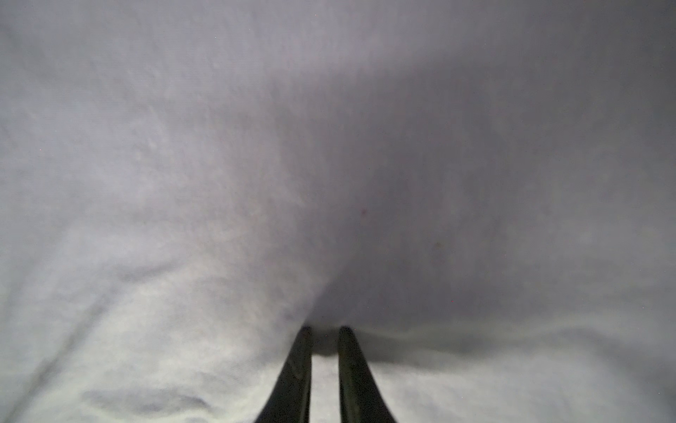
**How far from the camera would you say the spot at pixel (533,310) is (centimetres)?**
The distance between the lens and the spot at pixel (533,310) is 8.5 centimetres.

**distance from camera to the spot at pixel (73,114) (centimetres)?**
Measured from the camera, the spot at pixel (73,114) is 8.1 centimetres away.

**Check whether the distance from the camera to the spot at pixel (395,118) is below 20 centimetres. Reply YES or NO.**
YES

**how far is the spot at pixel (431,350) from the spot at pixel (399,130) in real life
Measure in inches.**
Measured point to point, the spot at pixel (399,130) and the spot at pixel (431,350) are 3.1 inches apart.

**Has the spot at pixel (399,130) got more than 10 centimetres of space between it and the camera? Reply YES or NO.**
NO

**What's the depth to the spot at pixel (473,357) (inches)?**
The estimated depth of the spot at pixel (473,357) from the camera is 3.6 inches.

